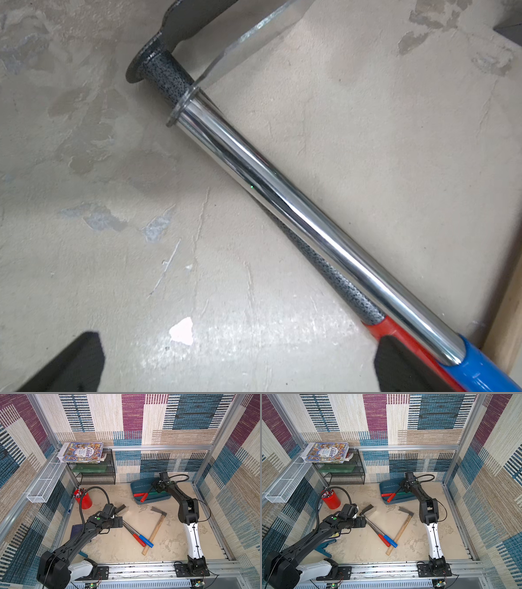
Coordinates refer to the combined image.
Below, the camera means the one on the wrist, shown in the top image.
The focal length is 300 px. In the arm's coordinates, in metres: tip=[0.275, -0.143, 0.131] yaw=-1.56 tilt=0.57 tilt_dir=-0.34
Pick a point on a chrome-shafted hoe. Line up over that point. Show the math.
Chrome-shafted hoe: pixel (313, 217)
Spot straight below the gripper: (208, 270)
Gap right in the image ≈ 0.055 m
Gap up in the image ≈ 0.035 m
Image right, in the arm's axes = (cos(yaw), sin(yaw)) = (cos(-1.56), sin(-1.56)) = (0.011, -1.000)
Image up, in the arm's axes = (-sin(yaw), cos(yaw)) = (1.000, 0.011)
Move = gap right * image right + gap up * image up = 0.055 * (0.011, -1.000) + 0.035 * (1.000, 0.011) = (0.036, -0.055) m
New position = tip + move = (0.275, -0.143) + (0.036, -0.055) = (0.311, -0.198) m
Distance to move = sqrt(0.036^2 + (-0.055)^2) = 0.066 m
Lined up to begin with (within 0.02 m)? 0.066 >= 0.02, so no
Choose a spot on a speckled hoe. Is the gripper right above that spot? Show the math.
Speckled hoe: pixel (165, 74)
Spot straight below the gripper: (208, 270)
Gap right in the image ≈ -0.029 m
Gap up in the image ≈ 0.114 m
Image right, in the arm's axes = (cos(yaw), sin(yaw)) = (cos(-1.56), sin(-1.56)) = (0.011, -1.000)
Image up, in the arm's axes = (-sin(yaw), cos(yaw)) = (1.000, 0.011)
Move = gap right * image right + gap up * image up = -0.029 * (0.011, -1.000) + 0.114 * (1.000, 0.011) = (0.114, 0.030) m
New position = tip + move = (0.275, -0.143) + (0.114, 0.030) = (0.389, -0.113) m
Distance to move = sqrt(0.114^2 + 0.030^2) = 0.118 m
Lined up (within 0.02 m)? 0.118 >= 0.02, so no
